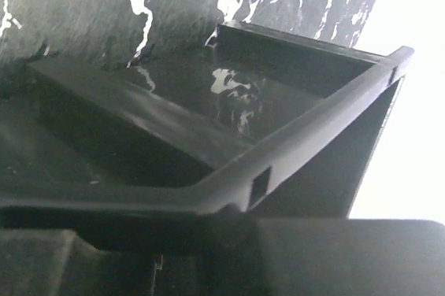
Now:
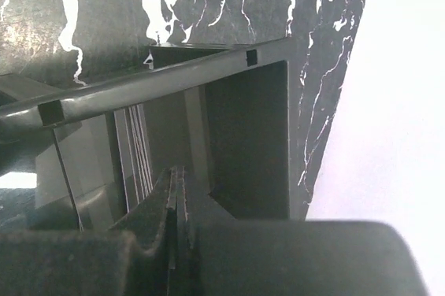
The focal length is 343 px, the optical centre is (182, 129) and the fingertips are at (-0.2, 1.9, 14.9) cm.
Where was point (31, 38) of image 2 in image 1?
out of view
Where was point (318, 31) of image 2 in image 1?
[342, 22]
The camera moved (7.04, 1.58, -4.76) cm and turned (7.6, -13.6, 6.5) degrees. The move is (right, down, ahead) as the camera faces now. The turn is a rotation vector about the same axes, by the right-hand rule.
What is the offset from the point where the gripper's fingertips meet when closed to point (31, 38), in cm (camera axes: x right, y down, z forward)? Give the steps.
Match in image 1: out of view, so can't triangulate
Estimated depth ≈ 16.7 cm
Right of the camera = (x − centre x) × depth ÷ focal length = (31 − 182) × 16.7 ÷ 343 = -7.4 cm
Down from the camera = (y − centre y) × depth ÷ focal length = (38 − 129) × 16.7 ÷ 343 = -4.4 cm
Offset = (right, down, depth) − fingertips = (-7.4, -4.4, 16.7) − (-0.2, 1.9, 14.9) = (-7.2, -6.3, 1.8) cm
Would closing now pinch that exact spot? no
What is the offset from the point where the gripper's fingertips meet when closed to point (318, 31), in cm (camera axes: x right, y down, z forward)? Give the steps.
Match in image 1: (342, 22)
Lens distortion: small
With the camera's turn undone = (342, 22) rotated by (-7.6, 13.6, -6.5) degrees = (434, 34)
Disparity in x = 434 − 318 = 116 px
Pixels from centre = 434 − 182 = 252 px
Depth = (focal length × move right − pixels from centre × move ahead) ÷ disparity = (343 × 7.04 − 252 × (-4.76)) ÷ 116 = (2414.72 − (-1199.52)) ÷ 116 = 3614.24 ÷ 116 = 31.2 cm
Right of the camera = (x − centre x) × depth ÷ focal length = (318 − 182) × 31.2 ÷ 343 = 12.4 cm
Down from the camera = (y − centre y) × depth ÷ focal length = (31 − 129) × 31.2 ÷ 343 = -8.9 cm
Offset = (right, down, depth) − fingertips = (12.4, -8.9, 31.2) − (-0.2, 1.9, 14.9) = (12.6, -10.8, 16.3) cm
Would closing now pinch that exact spot? no
